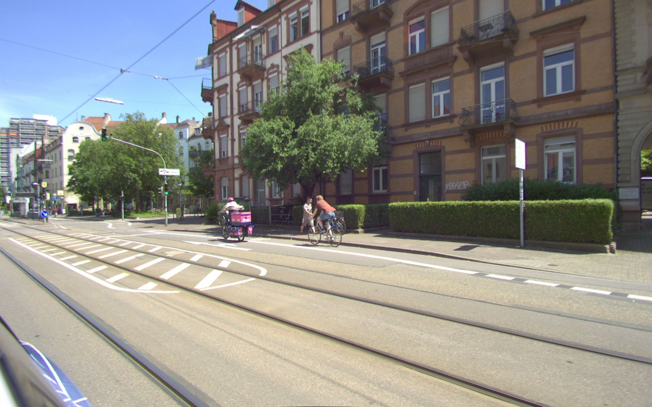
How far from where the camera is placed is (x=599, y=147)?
42.8ft

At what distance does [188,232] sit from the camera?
17938 mm

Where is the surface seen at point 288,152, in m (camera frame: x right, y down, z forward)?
(-1.51, -2.29, 16.05)

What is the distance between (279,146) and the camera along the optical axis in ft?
52.3

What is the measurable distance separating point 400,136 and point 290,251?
11.5 meters

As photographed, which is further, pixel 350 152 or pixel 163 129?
pixel 163 129

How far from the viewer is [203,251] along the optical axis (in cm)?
1014

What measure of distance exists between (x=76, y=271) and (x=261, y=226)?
626 centimetres

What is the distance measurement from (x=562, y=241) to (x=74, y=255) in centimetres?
1394

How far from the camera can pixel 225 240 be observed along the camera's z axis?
13.4m

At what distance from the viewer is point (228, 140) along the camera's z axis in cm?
3010

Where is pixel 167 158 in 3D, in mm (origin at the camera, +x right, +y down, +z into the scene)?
(-20242, -5672, 44794)

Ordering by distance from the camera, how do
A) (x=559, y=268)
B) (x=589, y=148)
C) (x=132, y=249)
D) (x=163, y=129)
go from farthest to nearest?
(x=163, y=129)
(x=589, y=148)
(x=132, y=249)
(x=559, y=268)

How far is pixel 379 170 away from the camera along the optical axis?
20.5m

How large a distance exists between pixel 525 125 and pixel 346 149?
25.8 feet

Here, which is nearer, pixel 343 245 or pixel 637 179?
pixel 343 245

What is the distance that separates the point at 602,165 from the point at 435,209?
7148mm

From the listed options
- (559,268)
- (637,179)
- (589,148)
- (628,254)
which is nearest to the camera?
(559,268)

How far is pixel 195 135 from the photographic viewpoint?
237 feet

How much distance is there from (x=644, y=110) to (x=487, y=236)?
7.78 meters

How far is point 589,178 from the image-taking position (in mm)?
13289

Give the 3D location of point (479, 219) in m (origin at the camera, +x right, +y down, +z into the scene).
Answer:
(5.04, 0.54, 10.78)

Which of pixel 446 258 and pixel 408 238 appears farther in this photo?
pixel 408 238
